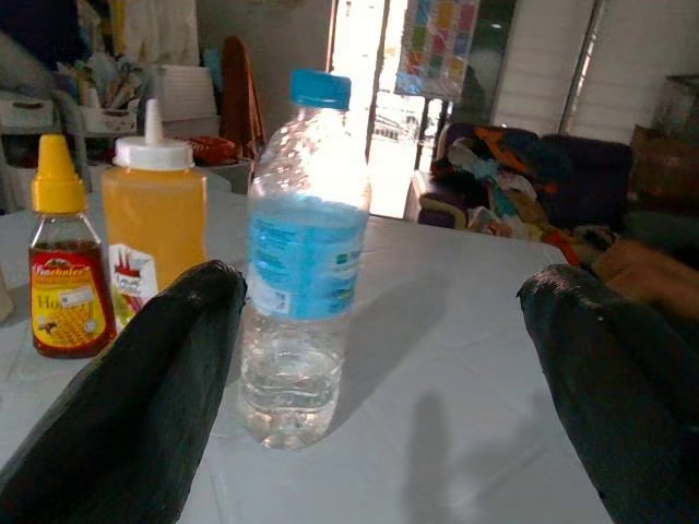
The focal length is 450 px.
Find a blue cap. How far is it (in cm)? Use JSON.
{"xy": [314, 87], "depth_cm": 21.8}
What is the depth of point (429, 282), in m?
0.529
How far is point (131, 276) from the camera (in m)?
0.236
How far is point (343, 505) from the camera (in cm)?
23.5
